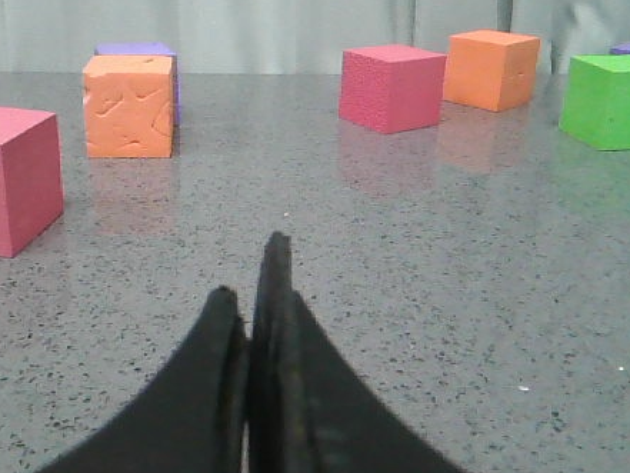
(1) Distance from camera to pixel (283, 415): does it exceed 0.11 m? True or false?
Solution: False
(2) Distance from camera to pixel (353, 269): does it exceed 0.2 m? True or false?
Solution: True
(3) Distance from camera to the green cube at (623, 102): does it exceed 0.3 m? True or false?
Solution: True
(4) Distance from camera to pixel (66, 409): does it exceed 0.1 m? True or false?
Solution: True
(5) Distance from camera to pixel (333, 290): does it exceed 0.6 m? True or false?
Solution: False
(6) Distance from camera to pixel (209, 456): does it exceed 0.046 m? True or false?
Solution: True
